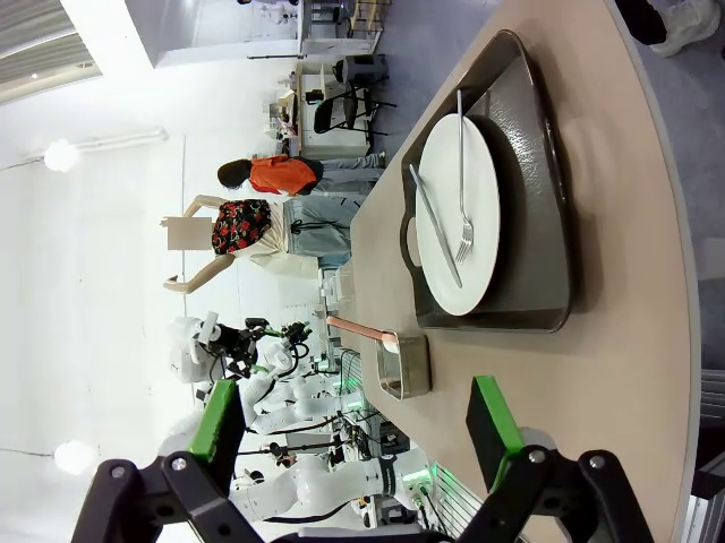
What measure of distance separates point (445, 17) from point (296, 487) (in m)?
2.66

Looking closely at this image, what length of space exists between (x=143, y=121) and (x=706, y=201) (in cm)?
495.5

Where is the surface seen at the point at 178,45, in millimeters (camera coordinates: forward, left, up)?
(3528, 1946, 2437)

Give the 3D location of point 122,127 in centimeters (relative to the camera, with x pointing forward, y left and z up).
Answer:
(396.8, 278.6, 174.2)

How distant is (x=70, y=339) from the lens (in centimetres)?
367.0

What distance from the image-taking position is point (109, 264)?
3914mm

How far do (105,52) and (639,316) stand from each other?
4385mm

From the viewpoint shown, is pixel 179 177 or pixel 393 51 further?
pixel 179 177

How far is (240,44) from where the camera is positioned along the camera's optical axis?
11.836 ft

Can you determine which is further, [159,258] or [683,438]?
[159,258]

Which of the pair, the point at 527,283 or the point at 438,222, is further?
the point at 438,222

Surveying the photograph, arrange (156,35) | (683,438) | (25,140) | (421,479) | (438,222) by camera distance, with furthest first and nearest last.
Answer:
(25,140), (156,35), (421,479), (438,222), (683,438)

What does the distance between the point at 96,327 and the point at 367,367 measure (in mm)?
3867

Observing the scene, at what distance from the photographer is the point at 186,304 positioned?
13.388ft

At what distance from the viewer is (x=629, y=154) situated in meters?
0.25

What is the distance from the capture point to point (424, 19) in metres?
2.59

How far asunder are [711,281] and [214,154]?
15.396ft

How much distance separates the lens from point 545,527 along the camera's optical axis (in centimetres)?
35.2

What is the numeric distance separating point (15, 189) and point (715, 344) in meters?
6.05

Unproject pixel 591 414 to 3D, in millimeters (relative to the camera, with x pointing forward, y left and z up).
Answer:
(303, -196, -118)

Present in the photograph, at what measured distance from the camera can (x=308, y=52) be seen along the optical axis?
3662 millimetres

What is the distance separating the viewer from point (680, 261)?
0.21 metres

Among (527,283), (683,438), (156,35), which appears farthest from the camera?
(156,35)
